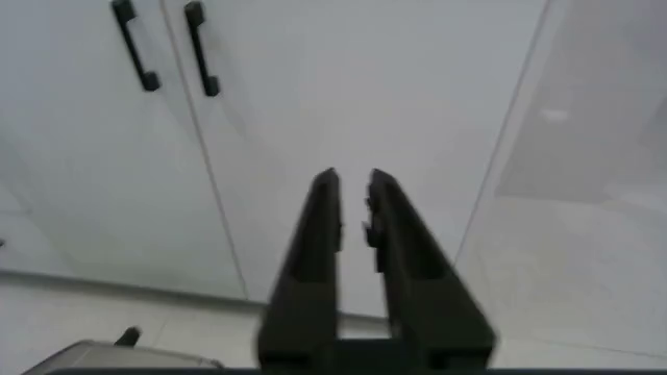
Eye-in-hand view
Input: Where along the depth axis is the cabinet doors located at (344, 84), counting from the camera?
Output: 37.7 cm.
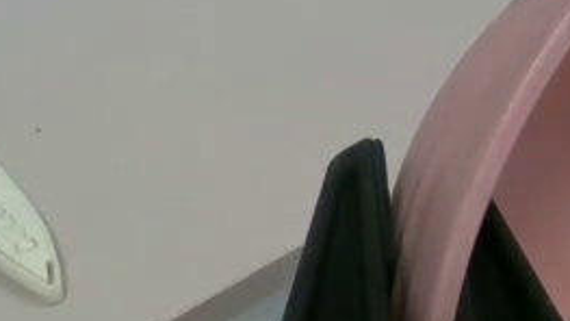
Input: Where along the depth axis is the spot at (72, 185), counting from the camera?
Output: 29.8 cm.
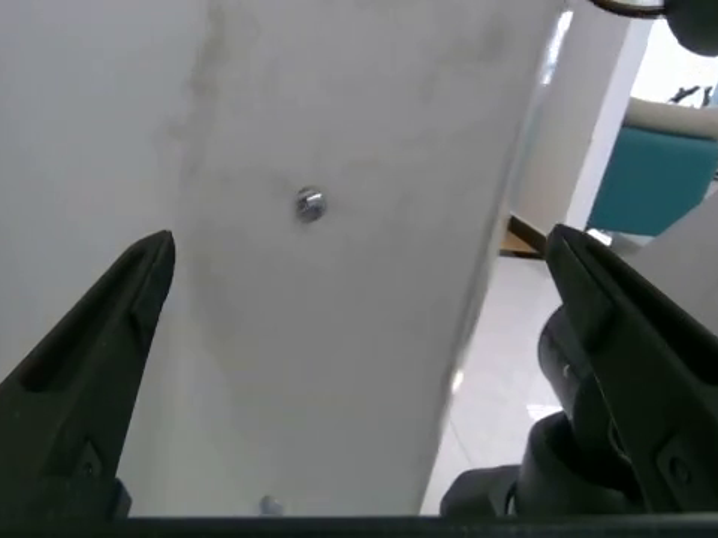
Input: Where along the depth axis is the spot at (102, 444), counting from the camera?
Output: 8.1 cm.
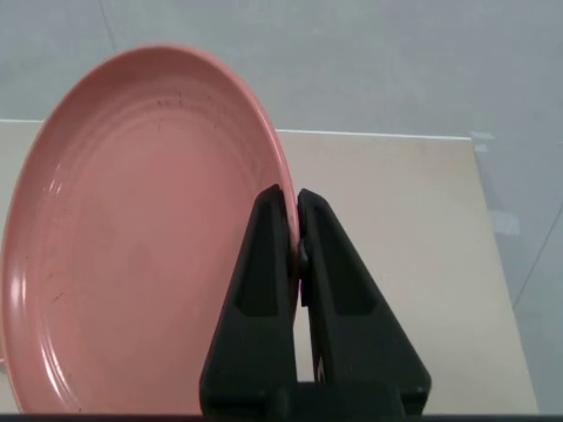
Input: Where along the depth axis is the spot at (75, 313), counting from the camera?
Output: 17.2 cm.
